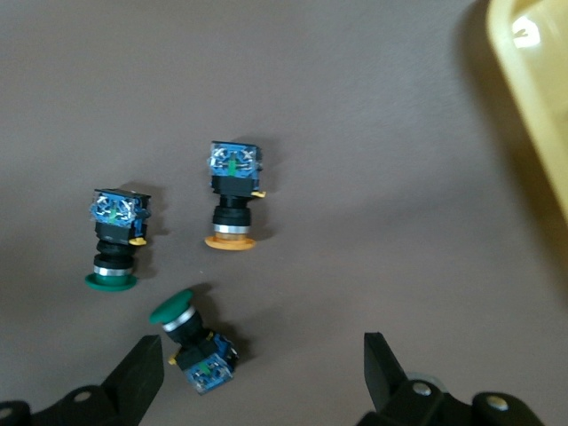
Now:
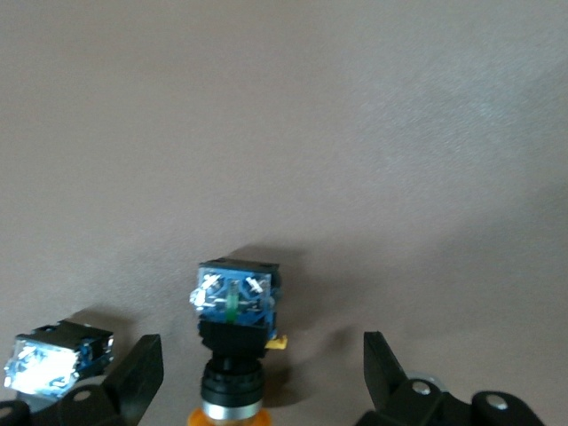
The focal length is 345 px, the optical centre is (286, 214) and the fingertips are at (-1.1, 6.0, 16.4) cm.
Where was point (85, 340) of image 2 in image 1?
[137, 195]
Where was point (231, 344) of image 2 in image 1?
[231, 189]
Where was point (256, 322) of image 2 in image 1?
[247, 176]
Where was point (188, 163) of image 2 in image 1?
[201, 81]
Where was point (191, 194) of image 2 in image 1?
[203, 102]
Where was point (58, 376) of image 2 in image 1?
[123, 214]
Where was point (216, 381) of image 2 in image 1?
[223, 211]
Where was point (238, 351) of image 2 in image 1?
[236, 193]
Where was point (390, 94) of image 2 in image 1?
[334, 37]
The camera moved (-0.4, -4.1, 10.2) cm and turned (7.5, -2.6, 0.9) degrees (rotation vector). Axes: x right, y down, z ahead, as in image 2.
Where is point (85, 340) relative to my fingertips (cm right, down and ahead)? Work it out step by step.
Match in image 1: (137, 195)
Lens distortion: small
With the camera's turn undone = (137, 195) rotated by (-7.5, 2.6, -0.9) degrees = (155, 242)
Parallax in y = 242 − 340 = -98 px
Pixels from centre = 242 − 214 = 28 px
Depth = (focal length × move down − pixels from centre × move ahead) ÷ parallax = (345 × (-4.1) − 28 × 10.2) ÷ (-98) = (-1414.5 − 285.6) ÷ (-98) = -1700.1 ÷ (-98) = 17.3 cm
Right of the camera = (x − centre x) × depth ÷ focal length = (85 − 286) × 17.3 ÷ 345 = -10.1 cm
Down from the camera = (y − centre y) × depth ÷ focal length = (340 − 214) × 17.3 ÷ 345 = 6.3 cm
From the fingertips = (right, down, depth) − fingertips = (-10.1, 6.3, 17.3) − (-1.1, 6.0, 16.4) = (-9.0, 0.3, 0.9) cm
Between the fingers? no
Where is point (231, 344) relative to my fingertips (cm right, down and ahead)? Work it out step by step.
Match in image 1: (231, 189)
Lens distortion: small
With the camera's turn undone = (231, 189) rotated by (-7.5, 2.6, -0.9) degrees = (247, 235)
Parallax in y = 235 − 344 = -109 px
Pixels from centre = 235 − 214 = 21 px
Depth = (focal length × move down − pixels from centre × move ahead) ÷ parallax = (345 × (-4.1) − 21 × 10.2) ÷ (-109) = (-1414.5 − 214.2) ÷ (-109) = -1628.7 ÷ (-109) = 14.9 cm
Right of the camera = (x − centre x) × depth ÷ focal length = (231 − 286) × 14.9 ÷ 345 = -2.4 cm
Down from the camera = (y − centre y) × depth ÷ focal length = (344 − 214) × 14.9 ÷ 345 = 5.6 cm
From the fingertips = (right, down, depth) − fingertips = (-2.4, 5.6, 14.9) − (-1.1, 6.0, 16.4) = (-1.3, -0.4, -1.5) cm
Between the fingers? yes
